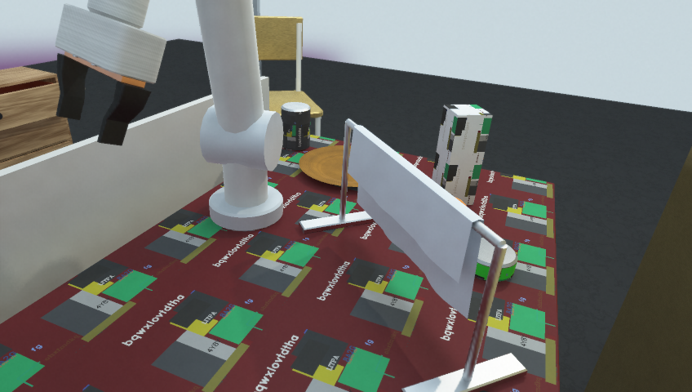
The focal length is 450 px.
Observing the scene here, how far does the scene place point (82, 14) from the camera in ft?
1.281

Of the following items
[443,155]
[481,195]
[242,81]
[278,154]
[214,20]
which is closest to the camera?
[214,20]

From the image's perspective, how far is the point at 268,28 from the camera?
92.61 inches

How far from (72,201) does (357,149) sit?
0.490 m

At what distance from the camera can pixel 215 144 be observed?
756 millimetres

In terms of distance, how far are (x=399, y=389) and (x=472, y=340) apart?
10.5 centimetres

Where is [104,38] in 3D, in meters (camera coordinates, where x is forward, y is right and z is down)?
(0.370, -0.197, -0.128)

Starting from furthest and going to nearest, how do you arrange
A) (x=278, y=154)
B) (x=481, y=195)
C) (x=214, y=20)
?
(x=481, y=195), (x=278, y=154), (x=214, y=20)

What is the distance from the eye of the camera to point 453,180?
3.011ft

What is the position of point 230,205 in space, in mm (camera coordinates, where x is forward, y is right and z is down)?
(822, -209, 17)

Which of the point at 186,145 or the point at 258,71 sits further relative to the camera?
the point at 186,145

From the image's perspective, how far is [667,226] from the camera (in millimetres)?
985

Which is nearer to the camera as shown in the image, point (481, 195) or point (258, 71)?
point (258, 71)

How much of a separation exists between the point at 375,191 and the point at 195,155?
1.786 ft

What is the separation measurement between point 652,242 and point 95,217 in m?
1.186

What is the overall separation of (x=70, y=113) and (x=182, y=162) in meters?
0.574

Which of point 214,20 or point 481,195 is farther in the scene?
point 481,195

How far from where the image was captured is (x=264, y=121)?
2.459 ft

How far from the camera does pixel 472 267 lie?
51.8 cm

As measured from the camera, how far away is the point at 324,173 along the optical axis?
1042 millimetres

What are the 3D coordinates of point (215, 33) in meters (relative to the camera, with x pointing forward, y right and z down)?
(0.644, -0.186, -0.231)

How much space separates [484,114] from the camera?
0.864 meters

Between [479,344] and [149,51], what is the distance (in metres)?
0.442
